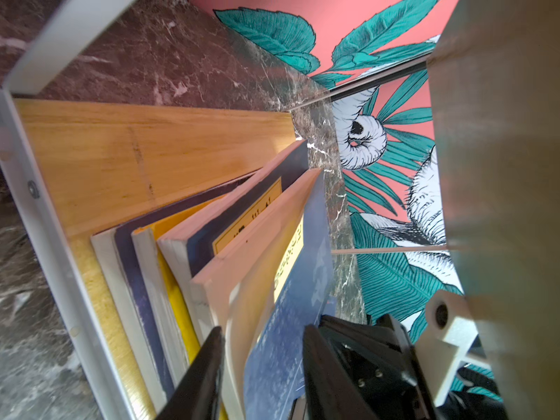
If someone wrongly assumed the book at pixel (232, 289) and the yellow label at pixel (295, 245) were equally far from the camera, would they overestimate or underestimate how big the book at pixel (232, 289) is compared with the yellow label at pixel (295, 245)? overestimate
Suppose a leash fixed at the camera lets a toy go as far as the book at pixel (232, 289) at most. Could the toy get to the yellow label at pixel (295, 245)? no
